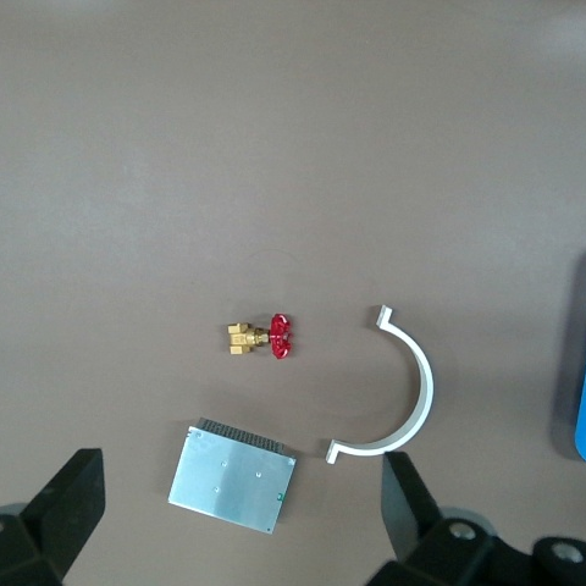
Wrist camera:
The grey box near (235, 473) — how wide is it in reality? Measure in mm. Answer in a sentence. The grey box near (235, 473) has a width of 130 mm.
